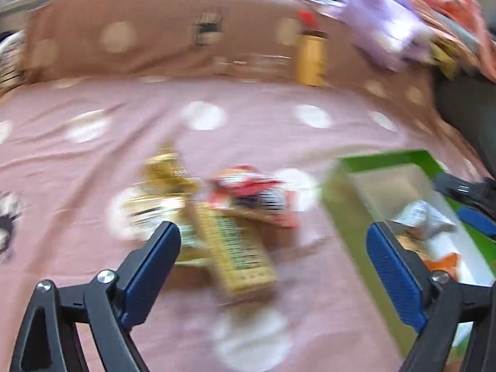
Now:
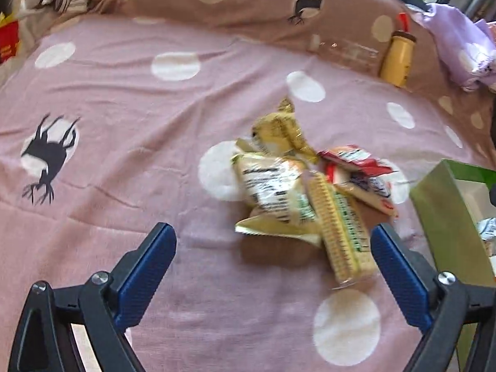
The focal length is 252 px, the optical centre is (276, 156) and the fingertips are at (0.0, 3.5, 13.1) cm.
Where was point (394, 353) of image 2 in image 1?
[307, 359]
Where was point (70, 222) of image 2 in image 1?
[27, 275]
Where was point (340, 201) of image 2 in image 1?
[226, 224]
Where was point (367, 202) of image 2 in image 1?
[257, 219]
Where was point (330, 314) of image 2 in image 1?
[230, 326]
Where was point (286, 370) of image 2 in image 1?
out of view
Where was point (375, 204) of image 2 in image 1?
[264, 219]
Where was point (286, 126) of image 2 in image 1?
[161, 168]
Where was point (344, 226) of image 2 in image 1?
[226, 247]
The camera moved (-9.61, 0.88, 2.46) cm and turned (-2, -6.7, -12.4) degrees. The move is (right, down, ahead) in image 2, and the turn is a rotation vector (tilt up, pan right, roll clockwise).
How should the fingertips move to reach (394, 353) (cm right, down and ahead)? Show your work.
Match in image 1: (307, 359)
Lens distortion: too large to triangulate
Depth by eye: about 15.6 cm
Right of the camera: about 10.7 cm
Down from the camera: about 17.8 cm
Offset = (right, down, depth) - fingertips = (10.7, 17.8, 15.6) - (0.0, 3.5, 13.1) = (10.7, 14.3, 2.5) cm
Between the fingers? no
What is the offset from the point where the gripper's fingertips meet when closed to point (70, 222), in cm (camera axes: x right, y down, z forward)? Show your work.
Match in image 1: (27, 275)
Lens distortion: too large to triangulate
Depth by eye: about 14.5 cm
Right of the camera: about -16.4 cm
Down from the camera: about 5.2 cm
Offset = (right, down, depth) - fingertips = (-16.4, 5.2, 14.5) - (0.0, 3.5, 13.1) = (-16.4, 1.7, 1.4) cm
Between the fingers? no
